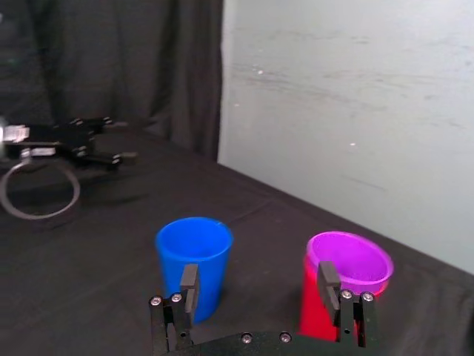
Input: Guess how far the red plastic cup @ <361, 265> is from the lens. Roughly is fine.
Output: 26 centimetres
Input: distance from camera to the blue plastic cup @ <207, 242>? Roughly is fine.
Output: 29 centimetres
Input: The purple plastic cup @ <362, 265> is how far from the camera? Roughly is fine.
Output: 26 centimetres
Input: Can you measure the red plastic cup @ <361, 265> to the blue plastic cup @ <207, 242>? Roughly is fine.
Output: 15 centimetres
